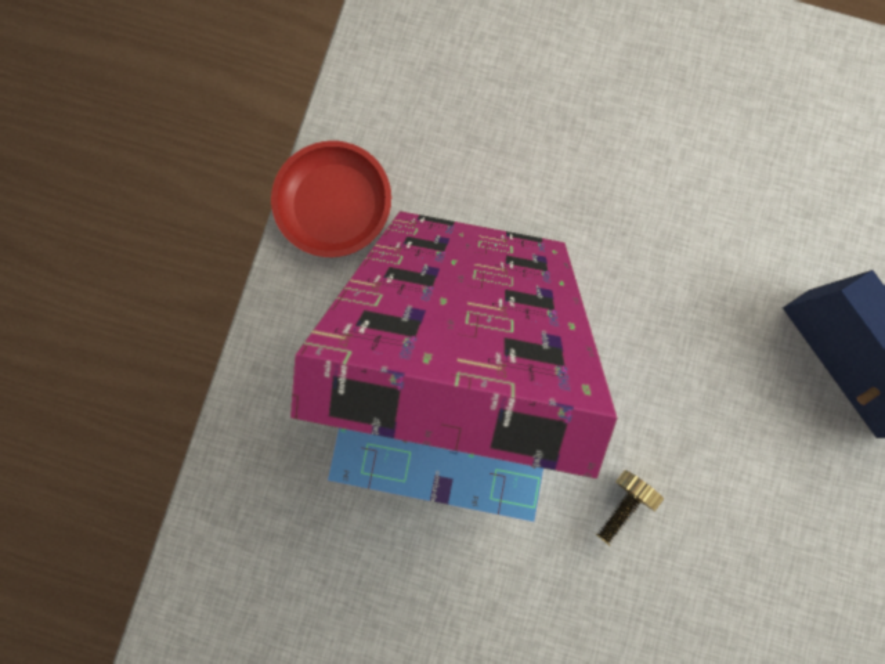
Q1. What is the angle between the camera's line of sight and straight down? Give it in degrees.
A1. 7

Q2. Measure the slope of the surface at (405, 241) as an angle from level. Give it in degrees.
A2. 59

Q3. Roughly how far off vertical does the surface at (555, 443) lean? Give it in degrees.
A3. 59

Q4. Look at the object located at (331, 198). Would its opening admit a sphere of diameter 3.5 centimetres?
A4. yes

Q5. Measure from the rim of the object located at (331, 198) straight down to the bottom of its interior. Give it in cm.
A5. 1.1

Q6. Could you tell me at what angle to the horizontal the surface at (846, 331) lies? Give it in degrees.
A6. 90

